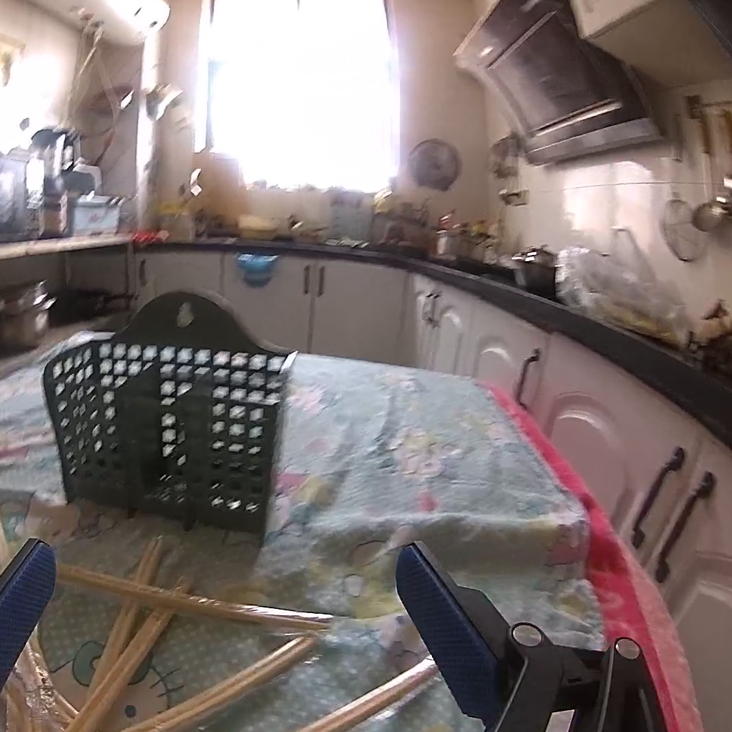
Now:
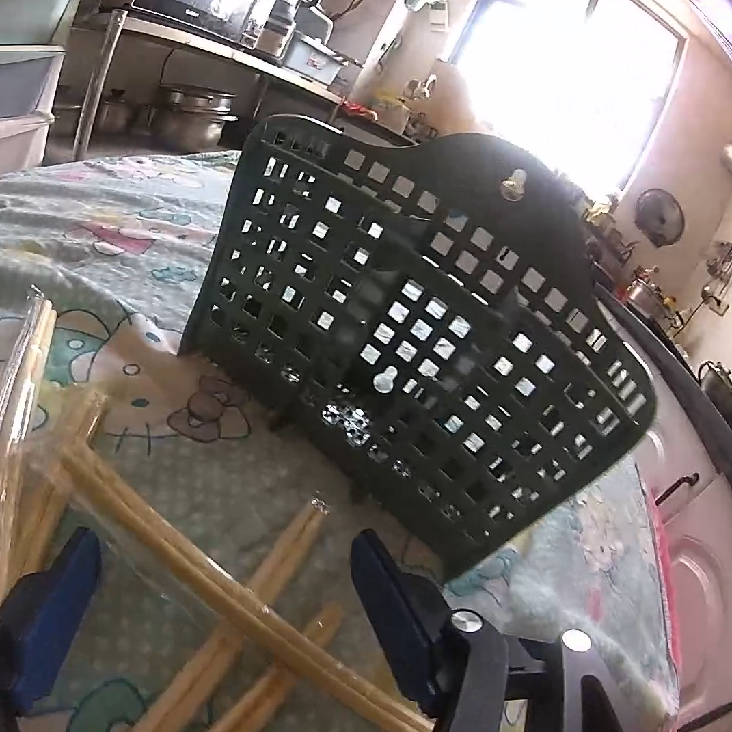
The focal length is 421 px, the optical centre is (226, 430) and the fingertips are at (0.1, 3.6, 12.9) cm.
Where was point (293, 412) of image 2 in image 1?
[133, 503]
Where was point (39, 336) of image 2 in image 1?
out of view
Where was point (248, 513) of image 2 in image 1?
[125, 557]
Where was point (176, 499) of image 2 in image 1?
[87, 562]
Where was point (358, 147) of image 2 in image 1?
[104, 342]
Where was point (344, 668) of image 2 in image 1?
[199, 598]
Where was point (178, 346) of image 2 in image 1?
[65, 499]
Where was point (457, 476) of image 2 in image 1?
[240, 488]
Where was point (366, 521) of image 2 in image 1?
[195, 535]
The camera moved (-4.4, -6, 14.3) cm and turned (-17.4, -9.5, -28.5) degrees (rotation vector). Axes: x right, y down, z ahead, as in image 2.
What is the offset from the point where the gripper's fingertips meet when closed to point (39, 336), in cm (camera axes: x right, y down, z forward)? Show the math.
Same point in image 1: out of view, so can't triangulate
Depth ≈ 16.5 cm
Right of the camera ≈ -8.0 cm
Down from the camera ≈ -4.0 cm
Offset = (right, down, depth) − fingertips = (-8.0, -4.0, 16.5) − (0.1, 3.6, 12.9) = (-8.1, -7.6, 3.6) cm
Between the fingers? no
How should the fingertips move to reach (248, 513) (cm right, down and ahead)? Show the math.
Same point in image 1: (125, 557)
Lens distortion: small
Corrected for the turn = (125, 557) rotated by (17.4, 9.5, 28.5) degrees = (181, 386)
Disparity in y = 386 − 513 = -127 px
Pixels from centre = 386 − 430 = -44 px
Depth = (focal length × move down − pixels from centre × move ahead) / disparity = (421 × (-6) − (-44) × 14.3) / (-127) = (-2526 − (-629.2)) / (-127) = -1896.8 / (-127) = 14.9 cm
Right of the camera = (x − centre x) × depth / focal length = (248 − 226) × 14.9 / 421 = 0.8 cm
Down from the camera = (y − centre y) × depth / focal length = (513 − 430) × 14.9 / 421 = 2.9 cm
Offset = (right, down, depth) − fingertips = (0.8, 2.9, 14.9) − (0.1, 3.6, 12.9) = (0.7, -0.7, 2.0) cm
Between the fingers? no
